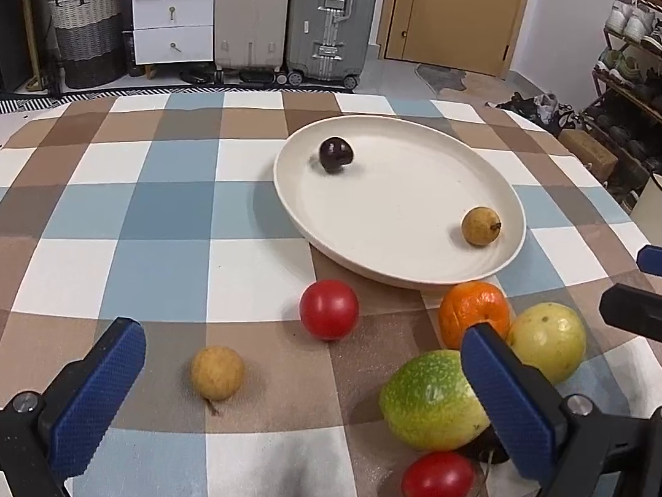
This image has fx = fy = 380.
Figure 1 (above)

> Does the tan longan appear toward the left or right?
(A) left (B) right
B
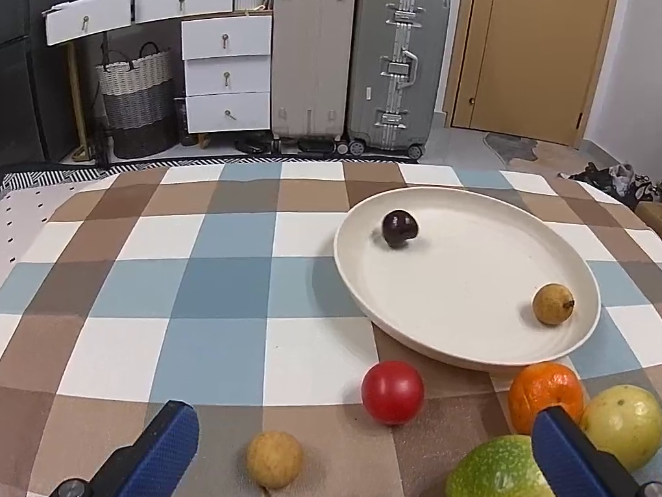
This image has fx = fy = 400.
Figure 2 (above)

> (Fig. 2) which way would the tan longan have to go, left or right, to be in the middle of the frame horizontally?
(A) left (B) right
A
